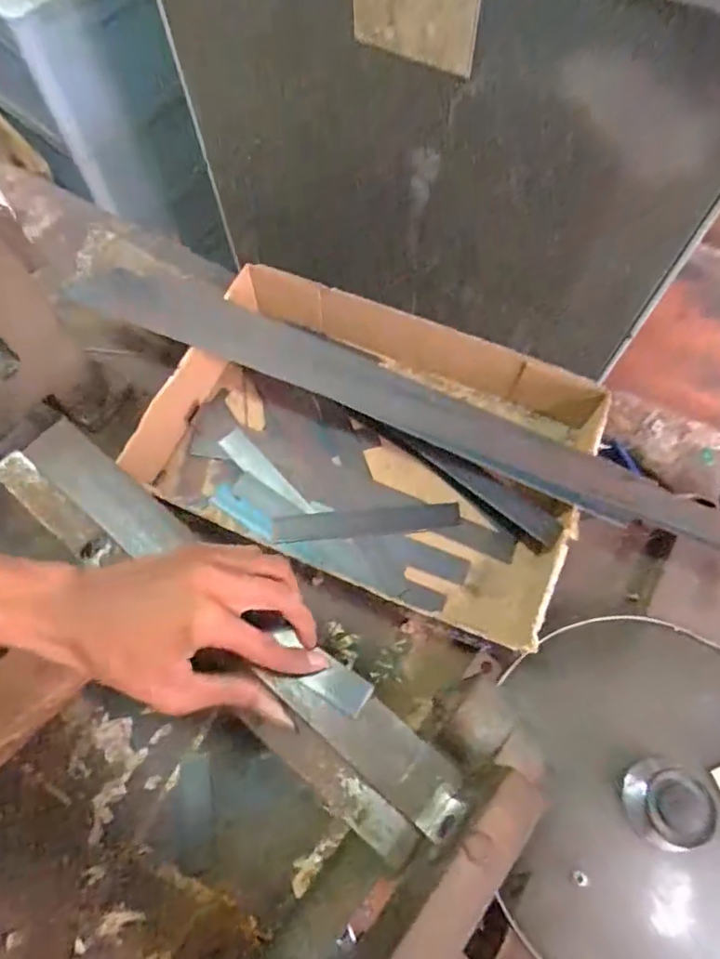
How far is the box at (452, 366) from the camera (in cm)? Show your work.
Opposite edges: (171, 375), (577, 538)
Real size ≈ 39.0 cm
Size in the image = sqrt((577 - 171)^2 + (538 - 375)^2) = 437 px
Focal length ≈ 580 px
Depth = focal length * real size / size in the image = 580 * 39.0 / 437 = 51.8 cm
